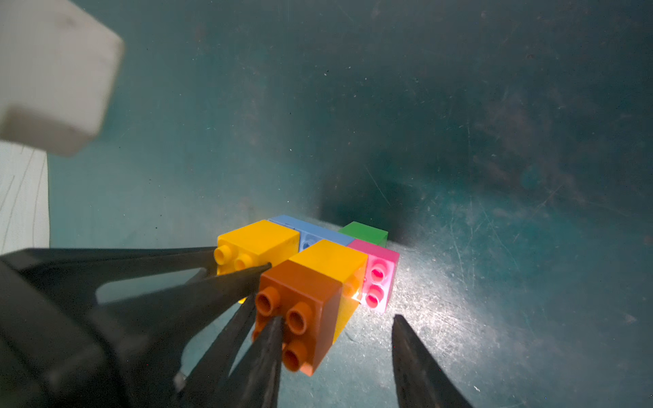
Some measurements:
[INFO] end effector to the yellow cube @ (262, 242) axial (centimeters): 3.9
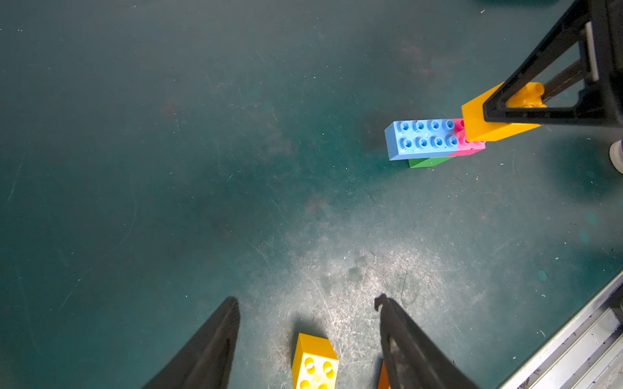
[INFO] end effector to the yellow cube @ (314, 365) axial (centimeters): 3.5
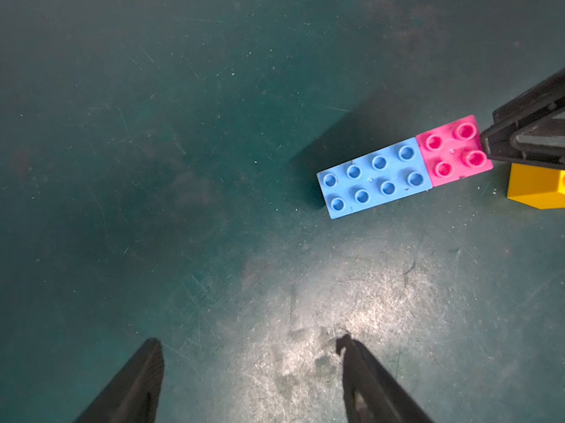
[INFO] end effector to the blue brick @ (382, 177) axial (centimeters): 9.5
